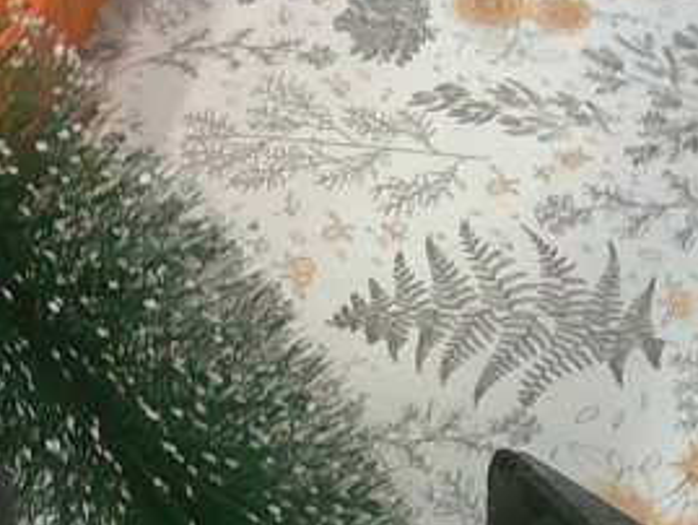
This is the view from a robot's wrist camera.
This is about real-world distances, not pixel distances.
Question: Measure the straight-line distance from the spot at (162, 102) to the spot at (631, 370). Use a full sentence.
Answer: Going straight from the spot at (162, 102) to the spot at (631, 370) covers 29.4 cm.

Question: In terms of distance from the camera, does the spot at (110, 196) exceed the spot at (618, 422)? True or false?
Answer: False

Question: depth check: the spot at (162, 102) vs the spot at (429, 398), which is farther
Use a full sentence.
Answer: Comparing how far the spot at (162, 102) and the spot at (429, 398) are from the camera, the farther is the spot at (162, 102).

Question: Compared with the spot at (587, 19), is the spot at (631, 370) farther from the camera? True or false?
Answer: False

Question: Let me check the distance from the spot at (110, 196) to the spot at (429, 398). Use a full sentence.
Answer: In the real scene, the spot at (110, 196) and the spot at (429, 398) are separated by 30.2 cm, point to point.

